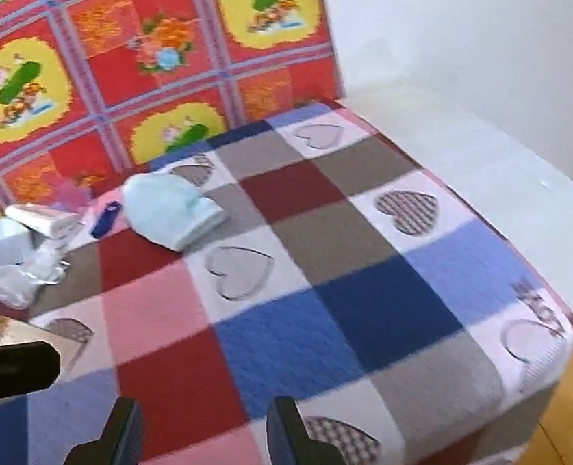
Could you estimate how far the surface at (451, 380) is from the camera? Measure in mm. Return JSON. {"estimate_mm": 223}
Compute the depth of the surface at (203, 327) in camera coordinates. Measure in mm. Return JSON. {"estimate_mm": 276}
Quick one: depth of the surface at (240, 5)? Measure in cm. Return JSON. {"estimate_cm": 42.2}
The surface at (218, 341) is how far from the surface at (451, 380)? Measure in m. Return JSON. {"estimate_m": 0.150}
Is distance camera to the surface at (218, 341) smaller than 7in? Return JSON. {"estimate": false}
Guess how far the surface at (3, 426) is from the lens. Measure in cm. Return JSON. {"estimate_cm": 22.8}
